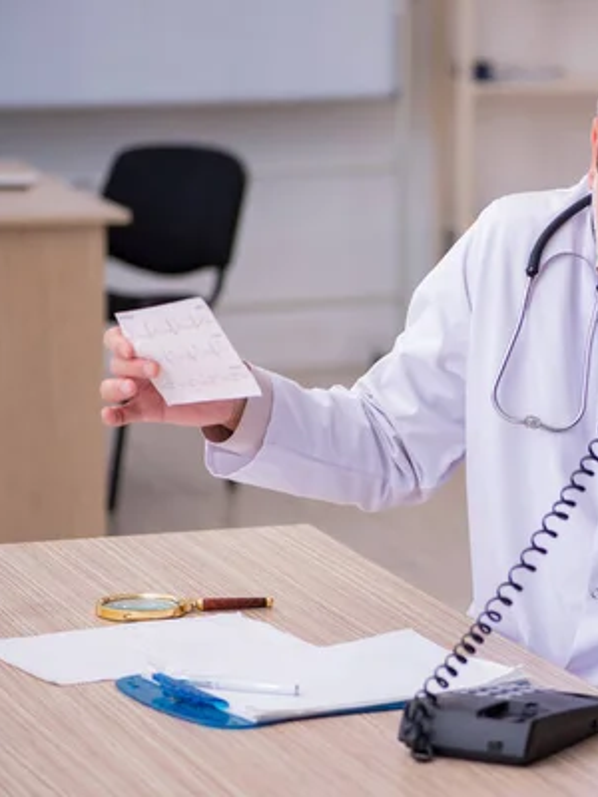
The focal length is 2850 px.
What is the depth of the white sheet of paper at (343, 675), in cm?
275.5
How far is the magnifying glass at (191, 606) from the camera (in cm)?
297.1
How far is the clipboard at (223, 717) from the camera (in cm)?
266.3
